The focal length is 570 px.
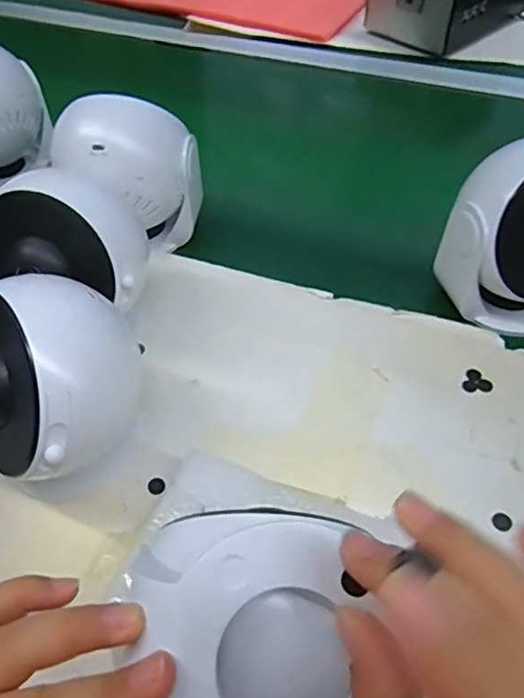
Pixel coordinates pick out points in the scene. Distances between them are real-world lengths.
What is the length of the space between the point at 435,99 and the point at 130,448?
3.314 ft

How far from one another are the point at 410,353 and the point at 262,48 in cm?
48.0

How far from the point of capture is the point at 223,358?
40.0cm

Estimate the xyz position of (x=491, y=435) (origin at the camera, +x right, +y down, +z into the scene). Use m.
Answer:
(0.143, 0.054, 0.364)

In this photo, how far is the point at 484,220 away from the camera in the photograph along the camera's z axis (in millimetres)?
366

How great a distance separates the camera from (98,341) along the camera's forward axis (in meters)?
0.284

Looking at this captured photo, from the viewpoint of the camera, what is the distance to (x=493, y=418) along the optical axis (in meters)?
0.372

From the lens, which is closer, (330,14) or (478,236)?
(478,236)

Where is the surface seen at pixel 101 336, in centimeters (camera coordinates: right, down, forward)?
(-8.1, -0.6, 28.6)

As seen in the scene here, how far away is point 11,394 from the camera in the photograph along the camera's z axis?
11.01 inches

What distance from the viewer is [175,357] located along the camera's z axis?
39.6 centimetres

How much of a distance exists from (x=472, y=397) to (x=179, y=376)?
0.637 feet

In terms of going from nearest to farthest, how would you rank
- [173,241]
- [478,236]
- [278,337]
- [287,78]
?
[478,236]
[278,337]
[173,241]
[287,78]

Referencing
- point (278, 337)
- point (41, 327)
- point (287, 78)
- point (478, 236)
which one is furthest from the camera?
point (287, 78)

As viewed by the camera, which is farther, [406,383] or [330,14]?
[330,14]

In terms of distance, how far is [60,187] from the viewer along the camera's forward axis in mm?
335

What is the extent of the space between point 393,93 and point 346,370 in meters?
0.889

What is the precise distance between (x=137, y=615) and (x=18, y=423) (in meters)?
0.138

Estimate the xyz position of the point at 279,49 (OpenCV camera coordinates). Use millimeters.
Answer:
(20, -364, 689)

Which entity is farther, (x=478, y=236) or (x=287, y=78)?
(x=287, y=78)

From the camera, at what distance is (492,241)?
0.366 metres

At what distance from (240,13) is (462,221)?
1.957 feet

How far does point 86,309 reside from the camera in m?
0.291
